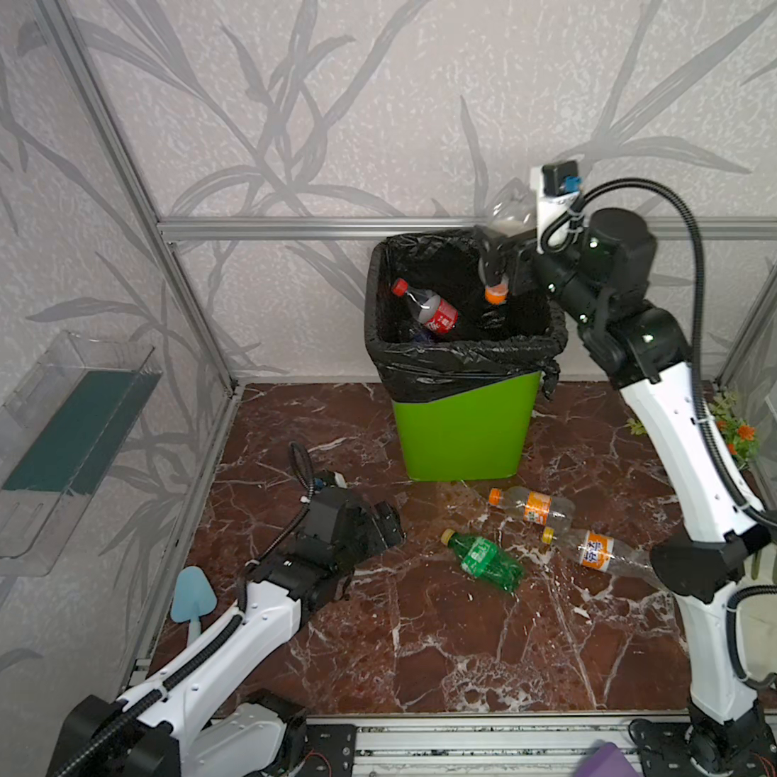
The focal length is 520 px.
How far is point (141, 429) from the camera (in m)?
0.958
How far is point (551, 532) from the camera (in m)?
0.944
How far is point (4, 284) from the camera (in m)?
0.664
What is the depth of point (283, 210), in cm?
96.3
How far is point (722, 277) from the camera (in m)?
1.071
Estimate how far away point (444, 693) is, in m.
0.806
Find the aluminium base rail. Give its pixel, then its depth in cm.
(386, 768), 74.0 cm
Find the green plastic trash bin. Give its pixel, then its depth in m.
(479, 433), 0.957 m
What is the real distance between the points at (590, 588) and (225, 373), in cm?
95.1
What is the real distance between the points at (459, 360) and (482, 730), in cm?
55.5
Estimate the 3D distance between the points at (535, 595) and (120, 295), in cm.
88.5
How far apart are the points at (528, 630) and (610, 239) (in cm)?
63.8
